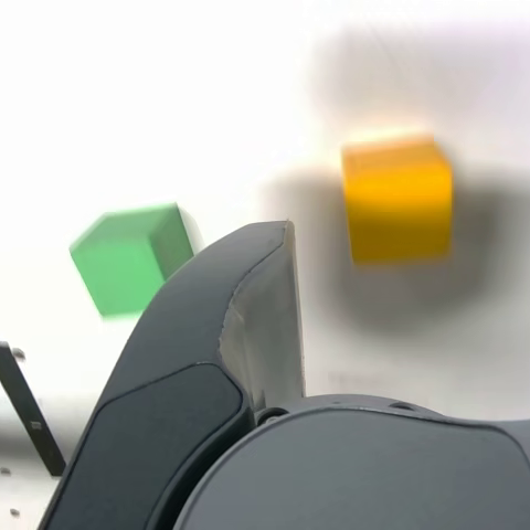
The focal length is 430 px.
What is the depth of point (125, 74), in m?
0.186
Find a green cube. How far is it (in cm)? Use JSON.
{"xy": [131, 251], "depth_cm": 18.7}
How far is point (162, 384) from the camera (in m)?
0.073
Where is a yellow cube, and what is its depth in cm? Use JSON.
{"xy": [399, 179], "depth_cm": 16.3}
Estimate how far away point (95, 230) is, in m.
0.205
